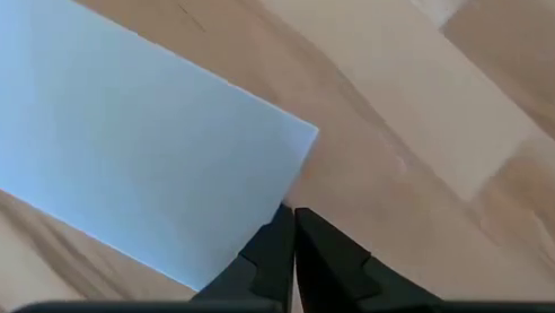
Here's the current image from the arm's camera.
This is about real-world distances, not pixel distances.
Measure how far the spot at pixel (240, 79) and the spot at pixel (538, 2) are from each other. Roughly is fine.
Approximately 11 centimeters.

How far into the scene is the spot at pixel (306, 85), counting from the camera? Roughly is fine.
14 centimeters from the camera.

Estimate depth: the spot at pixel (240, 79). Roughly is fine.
14 centimeters.

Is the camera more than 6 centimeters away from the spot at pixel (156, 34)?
yes

